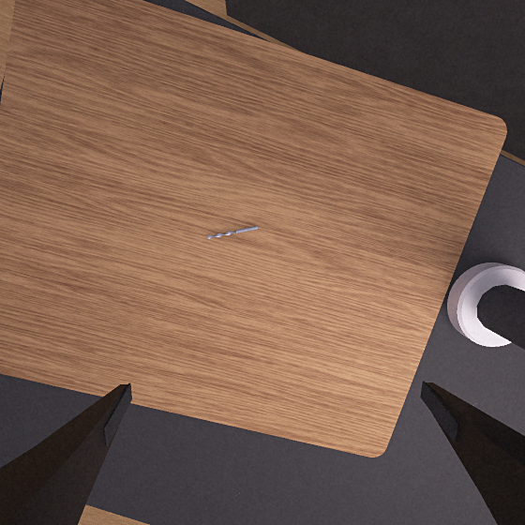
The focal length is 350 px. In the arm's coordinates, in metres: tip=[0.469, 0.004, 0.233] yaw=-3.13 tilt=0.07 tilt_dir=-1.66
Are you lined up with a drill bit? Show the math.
Drill bit: at (235, 232)
Spot straight below the gripper: (258, 260)
Error right in the image ~ -0.024 m
Error up in the image ~ 0.031 m
Image right, in the arm's axes = (cos(yaw), sin(yaw)) = (cos(-3.13), sin(-3.13)) = (-1.000, -0.012)
Image up, in the arm's axes = (-sin(yaw), cos(yaw)) = (0.012, -1.000)
Move = error right * image right + error up * image up = -0.024 * (-1.000, -0.012) + 0.031 * (0.012, -1.000) = (0.024, -0.031) m
Target = tip + move = (0.469, 0.004) + (0.024, -0.031) = (0.493, -0.027) m
Length of the move = sqrt(0.024**2 + (-0.031)**2) = 0.039 m
Lined up (within 0.02 m)? 0.039 >= 0.02, so no
